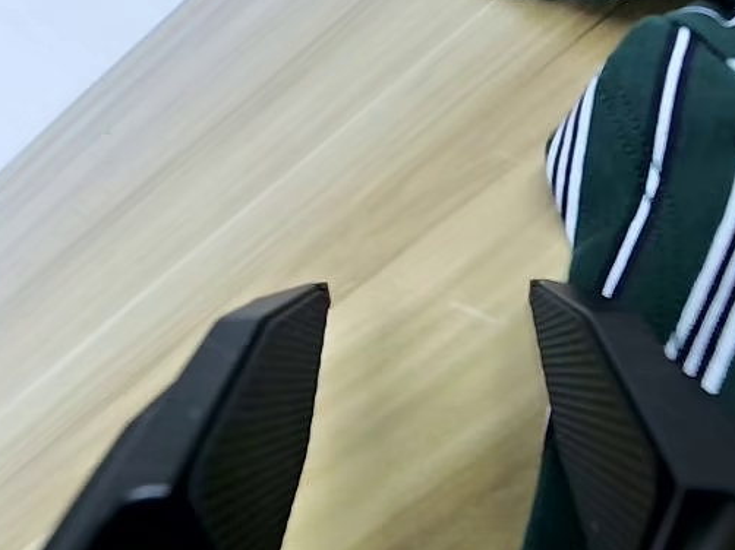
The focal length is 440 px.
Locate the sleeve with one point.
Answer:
(706, 193)

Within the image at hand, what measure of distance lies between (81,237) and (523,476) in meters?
0.314

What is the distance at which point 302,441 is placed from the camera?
0.279ft

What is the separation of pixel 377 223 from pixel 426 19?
132 mm

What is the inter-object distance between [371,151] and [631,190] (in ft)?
0.363

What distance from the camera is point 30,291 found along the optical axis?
0.298 m

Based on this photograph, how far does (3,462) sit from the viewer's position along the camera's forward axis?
7.93 inches

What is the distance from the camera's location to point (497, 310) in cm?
11.8

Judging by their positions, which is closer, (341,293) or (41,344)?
(341,293)

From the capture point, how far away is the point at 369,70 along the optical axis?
0.228m

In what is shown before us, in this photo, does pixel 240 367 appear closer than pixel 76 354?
Yes

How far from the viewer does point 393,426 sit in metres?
0.116

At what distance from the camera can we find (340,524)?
11.0cm

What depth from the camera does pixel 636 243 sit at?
0.097 meters

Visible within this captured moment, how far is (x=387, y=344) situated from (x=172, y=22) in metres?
0.577

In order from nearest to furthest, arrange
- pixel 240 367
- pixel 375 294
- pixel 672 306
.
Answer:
pixel 240 367 < pixel 672 306 < pixel 375 294

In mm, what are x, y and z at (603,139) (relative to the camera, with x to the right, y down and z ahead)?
(61, -35, 110)

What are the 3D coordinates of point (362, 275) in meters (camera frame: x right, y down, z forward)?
(-0.002, 0.000, 0.151)
